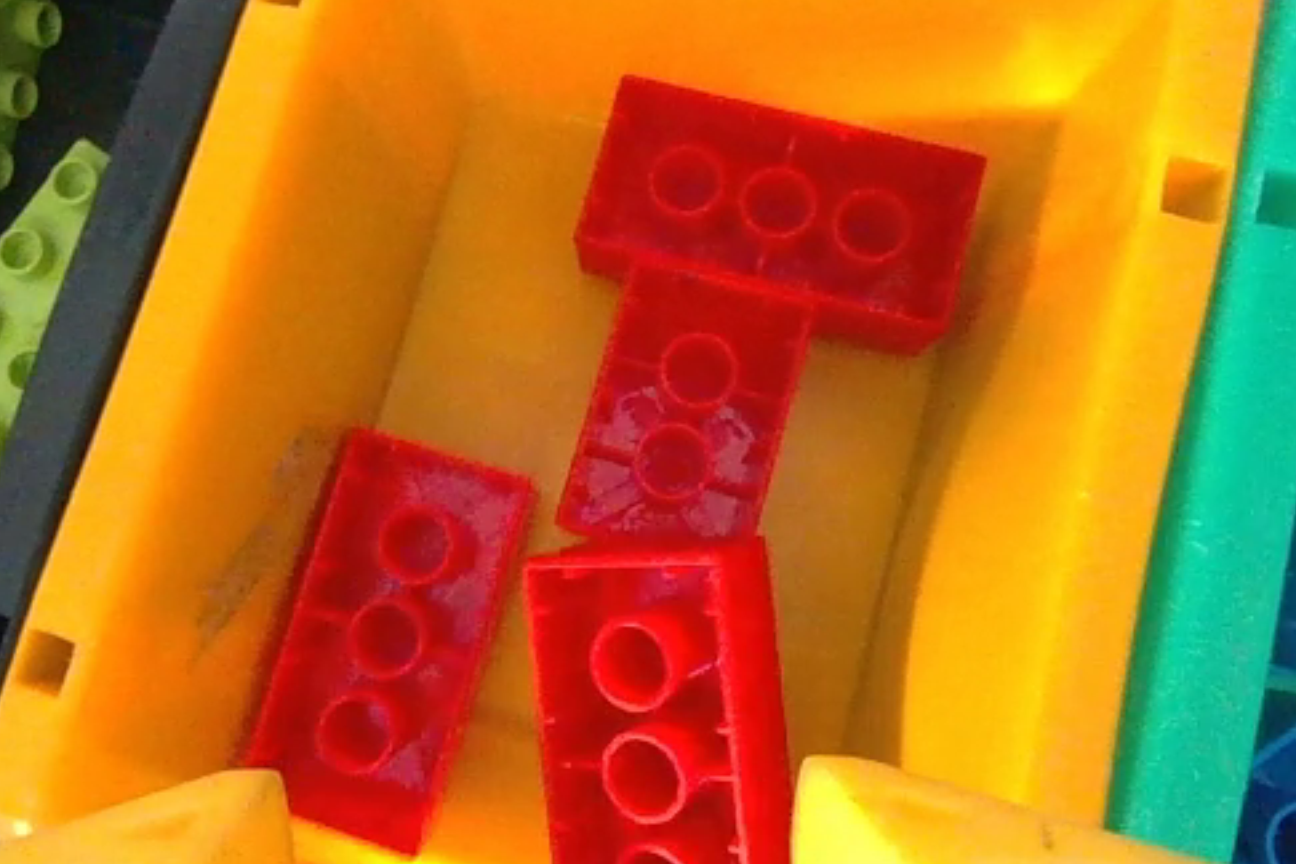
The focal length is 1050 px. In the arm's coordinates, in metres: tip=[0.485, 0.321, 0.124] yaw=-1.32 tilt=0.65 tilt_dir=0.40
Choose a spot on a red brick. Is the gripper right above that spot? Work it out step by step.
Red brick: pixel (649, 766)
Where the gripper would land: (590, 741)
Offset right in the picture ≈ 0.008 m
Offset up in the picture ≈ -0.004 m
Picture right, in the arm's axes = (cos(yaw), sin(yaw)) = (cos(-1.32), sin(-1.32)) = (0.248, -0.969)
Picture up, in the arm's axes = (-sin(yaw), cos(yaw)) = (0.969, 0.248)
Move = offset right × picture right + offset up × picture up = 0.008 × (0.248, -0.969) + (-0.004) × (0.969, 0.248) = (-0.002, -0.009) m
New position = tip + move = (0.485, 0.321) + (-0.002, -0.009) = (0.483, 0.312) m
Distance to move = √((-0.002)² + (-0.009)²) = 0.009 m
Lined up (within 0.02 m)? 0.009 < 0.02, so yes
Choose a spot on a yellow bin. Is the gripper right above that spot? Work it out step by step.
Yellow bin: pixel (1062, 20)
Where the gripper would land: (590, 741)
Offset right in the picture ≈ 0.066 m
Offset up in the picture ≈ 0.093 m
Picture right, in the arm's axes = (cos(yaw), sin(yaw)) = (cos(-1.32), sin(-1.32)) = (0.248, -0.969)
Picture up, in the arm's axes = (-sin(yaw), cos(yaw)) = (0.969, 0.248)
Move = offset right × picture right + offset up × picture up = 0.066 × (0.248, -0.969) + 0.093 × (0.969, 0.248) = (0.106, -0.041) m
New position = tip + move = (0.485, 0.321) + (0.106, -0.041) = (0.591, 0.280) m
Distance to move = √(0.106² + (-0.041)²) = 0.114 m
Lined up (within 0.02 m)? 0.114 ≥ 0.02, so no
